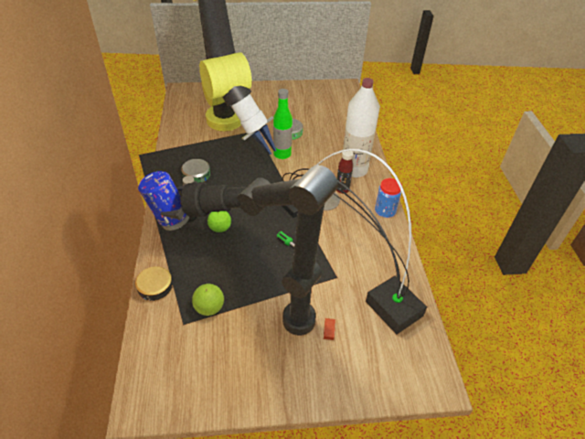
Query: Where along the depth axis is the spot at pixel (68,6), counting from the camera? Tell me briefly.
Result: The spot at pixel (68,6) sits about 145 cm away.
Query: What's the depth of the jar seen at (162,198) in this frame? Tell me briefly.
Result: Depth: 110 cm.
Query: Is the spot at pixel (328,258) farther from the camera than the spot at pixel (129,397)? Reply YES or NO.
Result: YES.
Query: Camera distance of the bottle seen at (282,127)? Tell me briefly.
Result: The camera is 146 cm from the bottle seen at (282,127).
